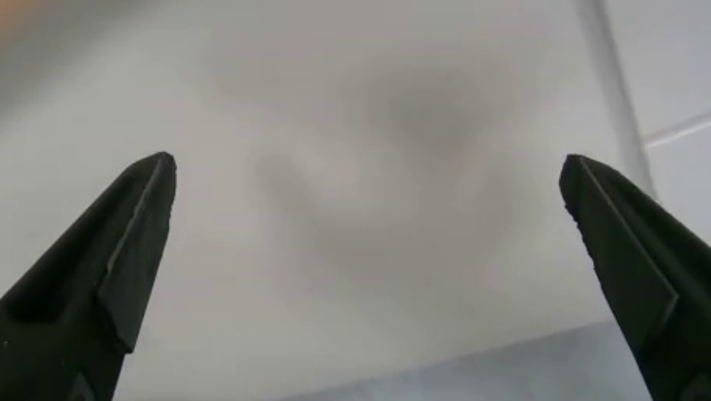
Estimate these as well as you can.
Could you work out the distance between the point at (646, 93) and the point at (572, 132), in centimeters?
Approximately 3.2 cm

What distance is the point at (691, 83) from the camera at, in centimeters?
Approximately 21.3 cm

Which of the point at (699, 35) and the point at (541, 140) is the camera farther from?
The point at (541, 140)

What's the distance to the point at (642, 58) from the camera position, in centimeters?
Approximately 19.4 cm

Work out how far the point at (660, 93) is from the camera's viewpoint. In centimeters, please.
Approximately 21.5 cm

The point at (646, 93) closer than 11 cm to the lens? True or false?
False

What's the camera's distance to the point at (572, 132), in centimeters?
Approximately 22.6 cm

